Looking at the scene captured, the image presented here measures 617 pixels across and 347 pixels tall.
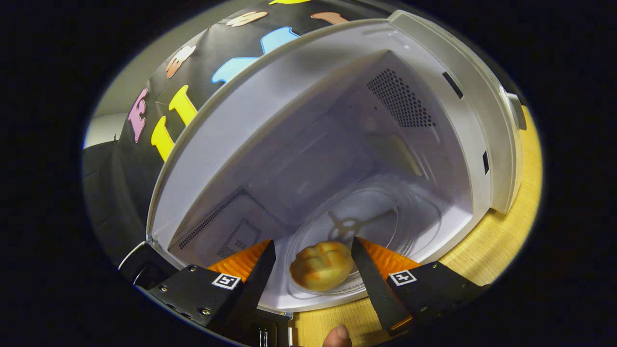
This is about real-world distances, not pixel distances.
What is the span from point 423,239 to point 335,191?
0.611ft

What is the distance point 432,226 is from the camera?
0.410 ft

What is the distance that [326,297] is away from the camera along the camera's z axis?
13.3 centimetres

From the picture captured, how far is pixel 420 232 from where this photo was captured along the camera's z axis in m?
0.13

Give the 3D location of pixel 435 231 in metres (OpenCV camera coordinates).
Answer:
(0.126, 0.061, 0.118)

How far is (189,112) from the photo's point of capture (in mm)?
325

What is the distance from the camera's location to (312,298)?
0.446 ft

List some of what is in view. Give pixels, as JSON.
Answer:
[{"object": "golden bun", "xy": [322, 266]}, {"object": "clear glass turntable", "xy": [381, 212]}, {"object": "wooden table", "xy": [501, 241]}, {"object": "microwave", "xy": [487, 91]}]

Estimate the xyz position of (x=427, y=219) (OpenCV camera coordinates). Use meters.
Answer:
(0.128, 0.050, 0.137)

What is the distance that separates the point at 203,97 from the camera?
31.7cm

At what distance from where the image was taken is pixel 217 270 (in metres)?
0.08

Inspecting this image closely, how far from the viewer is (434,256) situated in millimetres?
98
